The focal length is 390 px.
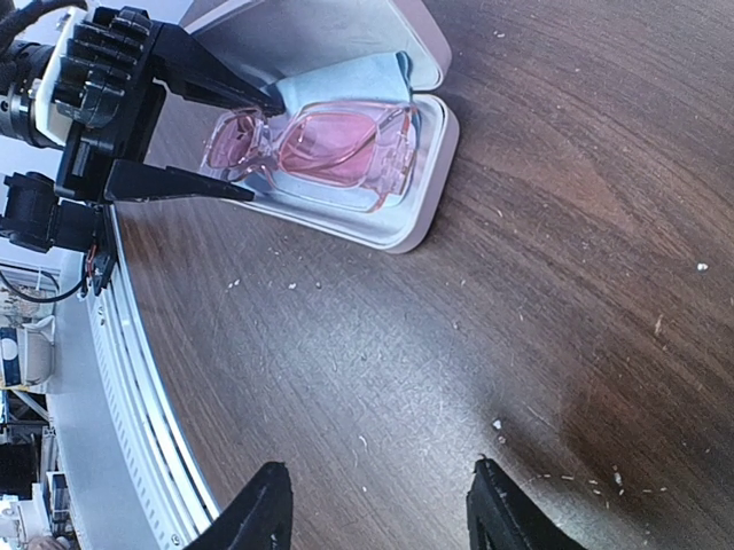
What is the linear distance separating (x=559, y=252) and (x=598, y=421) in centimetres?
6.0

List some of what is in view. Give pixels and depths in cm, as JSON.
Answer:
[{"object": "metal rail", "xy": [125, 379], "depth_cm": 31.5}]

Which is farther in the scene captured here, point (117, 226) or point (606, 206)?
point (117, 226)

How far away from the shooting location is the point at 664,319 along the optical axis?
101 mm

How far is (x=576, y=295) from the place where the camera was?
121 millimetres

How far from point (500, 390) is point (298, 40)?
0.171 m

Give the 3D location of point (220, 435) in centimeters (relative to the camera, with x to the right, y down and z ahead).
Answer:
(-9.6, 10.4, 22.0)

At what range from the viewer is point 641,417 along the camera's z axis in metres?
0.100

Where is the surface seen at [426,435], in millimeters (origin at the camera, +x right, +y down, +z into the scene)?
(21, 65, 144)

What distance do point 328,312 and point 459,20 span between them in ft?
0.529

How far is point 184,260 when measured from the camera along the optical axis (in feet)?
0.908

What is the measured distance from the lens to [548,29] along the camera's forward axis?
13.7cm

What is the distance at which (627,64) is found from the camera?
0.380 ft

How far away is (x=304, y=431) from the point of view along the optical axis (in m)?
0.180

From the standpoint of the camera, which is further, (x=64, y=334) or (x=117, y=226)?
(x=64, y=334)

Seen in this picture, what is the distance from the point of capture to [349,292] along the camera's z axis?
0.582 ft

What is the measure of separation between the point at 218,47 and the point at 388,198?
0.410 ft

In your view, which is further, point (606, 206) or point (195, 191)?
point (195, 191)
